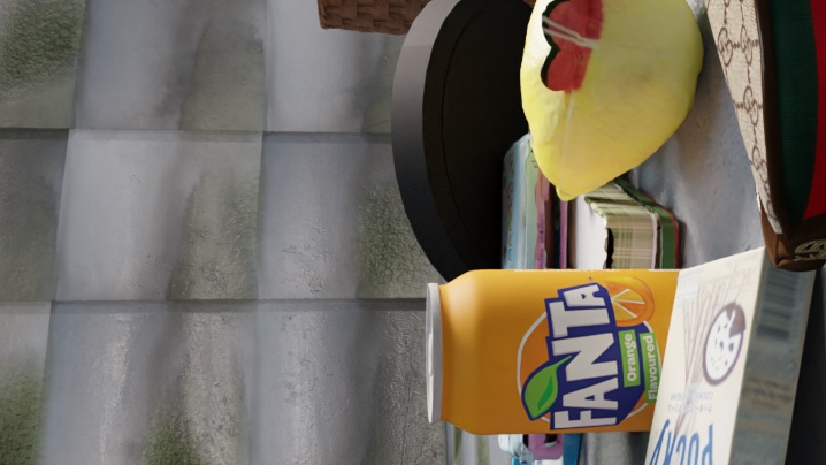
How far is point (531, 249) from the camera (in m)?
0.679
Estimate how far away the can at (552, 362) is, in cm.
51.1
